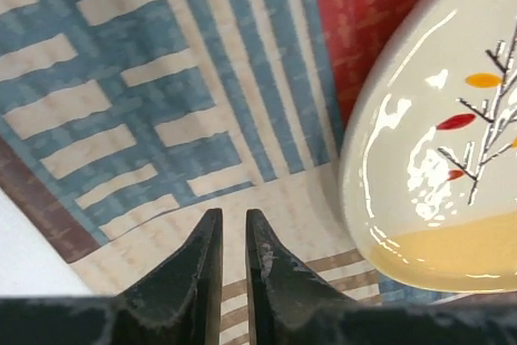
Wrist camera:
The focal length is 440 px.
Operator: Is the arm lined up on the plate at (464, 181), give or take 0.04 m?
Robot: no
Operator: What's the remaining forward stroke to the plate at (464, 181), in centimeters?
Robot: Something like 3 cm.
